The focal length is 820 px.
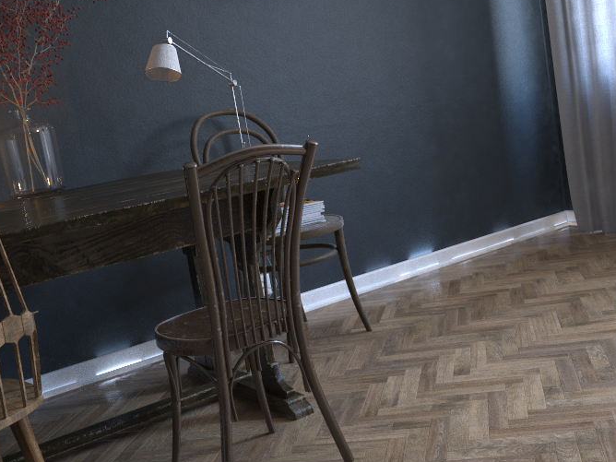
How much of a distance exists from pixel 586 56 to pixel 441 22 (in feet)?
2.44

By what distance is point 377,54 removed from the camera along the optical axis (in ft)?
12.4

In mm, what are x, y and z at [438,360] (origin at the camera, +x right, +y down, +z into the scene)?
(429, 424, 2673)

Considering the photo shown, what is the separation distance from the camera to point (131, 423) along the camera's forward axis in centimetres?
247

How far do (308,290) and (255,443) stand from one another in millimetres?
1415

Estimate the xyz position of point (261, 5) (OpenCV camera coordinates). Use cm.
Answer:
(-20, -95, 345)

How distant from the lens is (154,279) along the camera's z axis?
3247 millimetres

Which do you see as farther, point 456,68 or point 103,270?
point 456,68

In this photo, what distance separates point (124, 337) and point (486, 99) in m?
2.19

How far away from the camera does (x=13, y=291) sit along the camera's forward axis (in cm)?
296

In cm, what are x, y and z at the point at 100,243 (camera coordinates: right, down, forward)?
(-52, 3, 210)

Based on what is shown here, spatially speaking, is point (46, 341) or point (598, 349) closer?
point (598, 349)

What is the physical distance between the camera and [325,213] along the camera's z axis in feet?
12.0

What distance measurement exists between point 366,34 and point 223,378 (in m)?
2.31

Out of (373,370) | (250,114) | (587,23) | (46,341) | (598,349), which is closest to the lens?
(598,349)

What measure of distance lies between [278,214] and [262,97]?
1315 mm

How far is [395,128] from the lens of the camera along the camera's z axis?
12.7ft

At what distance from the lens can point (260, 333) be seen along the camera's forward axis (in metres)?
1.90

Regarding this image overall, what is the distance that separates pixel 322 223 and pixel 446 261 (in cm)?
121

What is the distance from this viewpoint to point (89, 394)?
2960mm

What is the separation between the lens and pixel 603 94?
13.1ft

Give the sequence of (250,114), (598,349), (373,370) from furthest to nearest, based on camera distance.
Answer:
(250,114) → (373,370) → (598,349)
